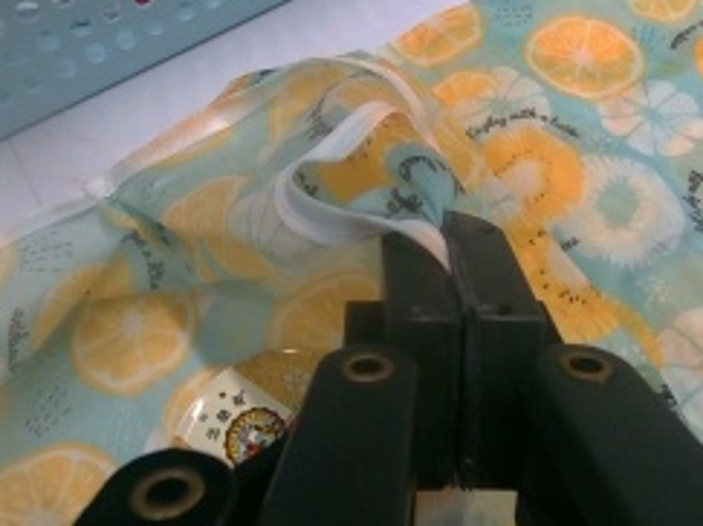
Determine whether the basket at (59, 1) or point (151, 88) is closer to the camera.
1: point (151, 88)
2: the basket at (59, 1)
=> 2
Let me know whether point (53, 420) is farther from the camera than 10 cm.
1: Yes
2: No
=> 1
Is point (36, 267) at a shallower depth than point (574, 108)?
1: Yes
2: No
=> 1
